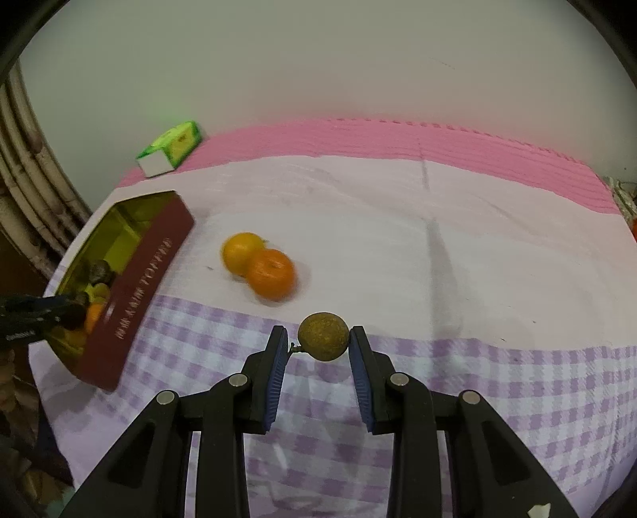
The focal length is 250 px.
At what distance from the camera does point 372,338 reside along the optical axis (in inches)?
6.38

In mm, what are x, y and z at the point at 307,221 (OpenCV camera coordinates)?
(-9, -49, 240)

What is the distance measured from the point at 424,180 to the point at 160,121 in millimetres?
600

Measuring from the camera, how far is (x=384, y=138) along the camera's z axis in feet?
1.077

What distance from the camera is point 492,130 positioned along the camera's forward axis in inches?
12.21

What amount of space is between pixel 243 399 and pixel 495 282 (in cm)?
20.3

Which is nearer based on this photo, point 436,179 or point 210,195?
point 436,179

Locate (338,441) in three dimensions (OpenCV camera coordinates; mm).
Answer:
(14, 106, 125)

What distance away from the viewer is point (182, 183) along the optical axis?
35.6cm

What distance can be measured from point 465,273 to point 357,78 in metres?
0.362

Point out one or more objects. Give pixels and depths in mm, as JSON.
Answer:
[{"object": "small brownish-green round fruit", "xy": [323, 337], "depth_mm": 111}, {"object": "tablecloth", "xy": [478, 247], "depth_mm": 190}]

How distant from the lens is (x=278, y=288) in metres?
0.174

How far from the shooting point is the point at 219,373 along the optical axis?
16.1 centimetres

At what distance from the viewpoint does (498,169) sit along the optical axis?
259 mm

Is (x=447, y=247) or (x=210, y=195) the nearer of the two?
(x=447, y=247)

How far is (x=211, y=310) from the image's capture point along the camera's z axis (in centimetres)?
19.5

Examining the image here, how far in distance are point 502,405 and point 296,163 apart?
349mm

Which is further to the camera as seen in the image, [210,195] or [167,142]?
[167,142]
